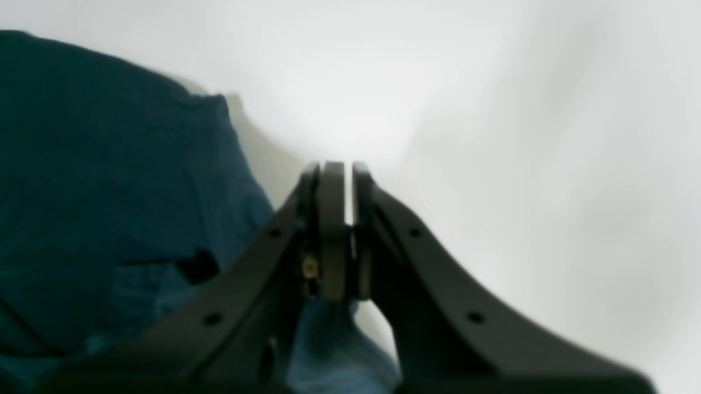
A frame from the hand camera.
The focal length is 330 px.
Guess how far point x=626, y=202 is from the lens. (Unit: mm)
233 mm, roughly.

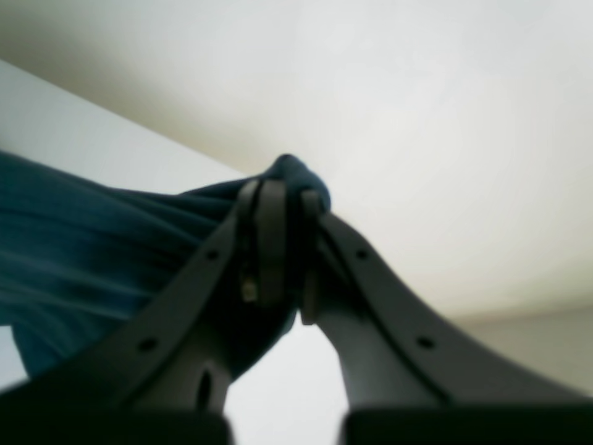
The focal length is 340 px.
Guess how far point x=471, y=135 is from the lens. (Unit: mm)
587 mm, roughly.

